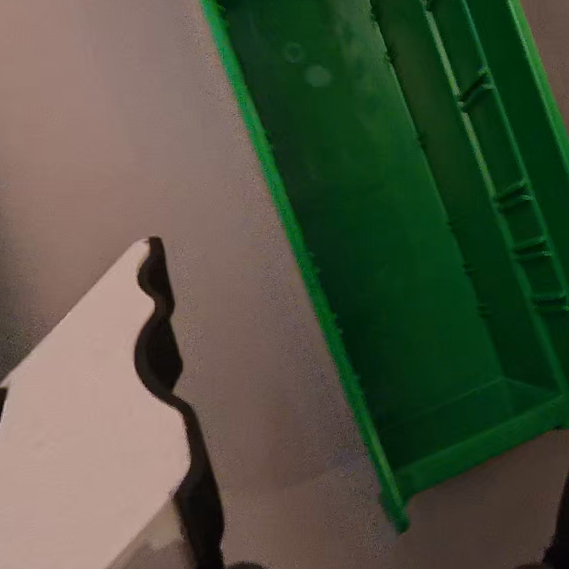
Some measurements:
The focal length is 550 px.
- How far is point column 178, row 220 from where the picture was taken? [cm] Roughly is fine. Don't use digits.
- twenty-seven centimetres
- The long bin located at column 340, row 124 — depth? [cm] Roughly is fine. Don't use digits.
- twenty-eight centimetres
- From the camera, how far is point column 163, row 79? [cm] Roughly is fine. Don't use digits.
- twenty-eight centimetres
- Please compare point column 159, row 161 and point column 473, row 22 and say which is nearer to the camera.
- point column 473, row 22
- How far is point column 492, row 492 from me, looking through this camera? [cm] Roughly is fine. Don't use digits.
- twenty-seven centimetres
